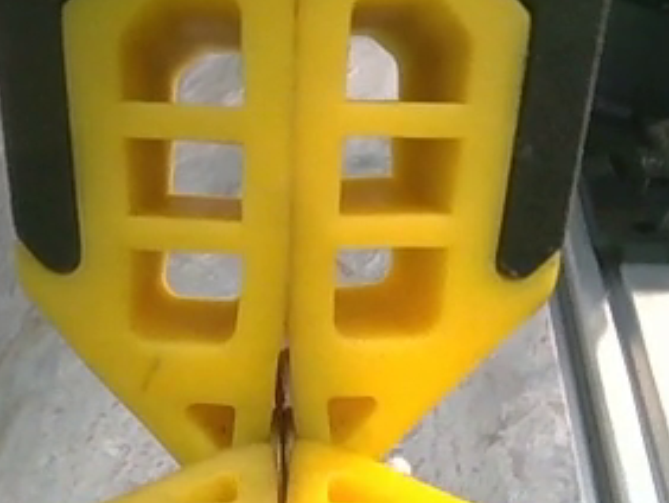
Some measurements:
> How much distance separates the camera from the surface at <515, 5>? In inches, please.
about 3.1 inches
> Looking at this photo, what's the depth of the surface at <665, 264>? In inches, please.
about 14.5 inches
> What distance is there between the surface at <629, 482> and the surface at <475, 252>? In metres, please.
about 0.243 metres
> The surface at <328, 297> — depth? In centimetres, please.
about 8.9 centimetres
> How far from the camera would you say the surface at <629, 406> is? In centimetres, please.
about 32.6 centimetres
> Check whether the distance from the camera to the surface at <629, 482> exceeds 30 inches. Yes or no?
no
